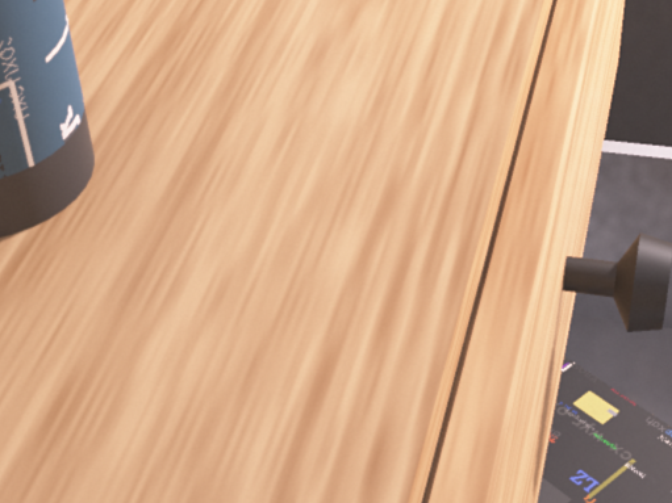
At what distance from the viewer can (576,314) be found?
25.86 inches

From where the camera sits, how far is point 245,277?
0.28 meters

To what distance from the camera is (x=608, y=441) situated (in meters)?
0.50

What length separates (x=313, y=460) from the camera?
0.780ft

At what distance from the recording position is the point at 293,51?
0.34 metres

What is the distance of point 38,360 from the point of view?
259mm

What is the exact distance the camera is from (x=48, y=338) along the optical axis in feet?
0.87

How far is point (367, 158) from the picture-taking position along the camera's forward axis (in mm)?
303

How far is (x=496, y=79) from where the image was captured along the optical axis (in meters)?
0.32

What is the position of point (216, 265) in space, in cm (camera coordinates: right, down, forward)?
(-2.4, 0.3, 27.8)
